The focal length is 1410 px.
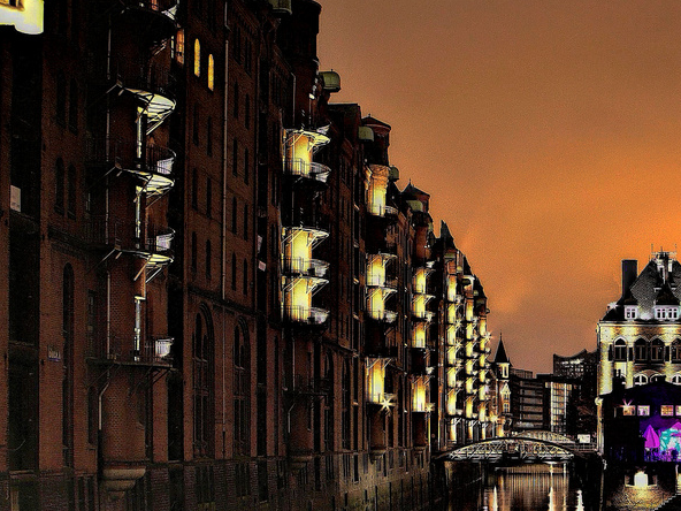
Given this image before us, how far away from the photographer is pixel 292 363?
57.6 meters

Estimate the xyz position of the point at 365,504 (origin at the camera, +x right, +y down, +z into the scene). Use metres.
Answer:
(1.29, 12.47, 71.06)

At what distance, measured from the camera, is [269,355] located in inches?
2124

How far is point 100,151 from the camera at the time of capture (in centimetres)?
3530

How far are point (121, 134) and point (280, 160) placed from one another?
20087 mm

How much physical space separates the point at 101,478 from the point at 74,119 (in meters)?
8.46

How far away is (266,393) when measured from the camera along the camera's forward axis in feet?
174

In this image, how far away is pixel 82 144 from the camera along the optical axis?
34164mm

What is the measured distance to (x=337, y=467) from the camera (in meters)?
65.0

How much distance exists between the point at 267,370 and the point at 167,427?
40.9ft

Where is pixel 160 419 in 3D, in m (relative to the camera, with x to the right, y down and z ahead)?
(-4.89, 4.56, 40.39)

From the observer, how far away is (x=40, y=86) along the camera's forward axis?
1234 inches

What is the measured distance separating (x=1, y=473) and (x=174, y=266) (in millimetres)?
14261

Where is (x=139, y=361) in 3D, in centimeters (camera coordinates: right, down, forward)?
(-490, 266, 3633)

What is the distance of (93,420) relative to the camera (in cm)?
3487

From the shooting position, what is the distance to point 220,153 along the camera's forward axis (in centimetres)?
4775
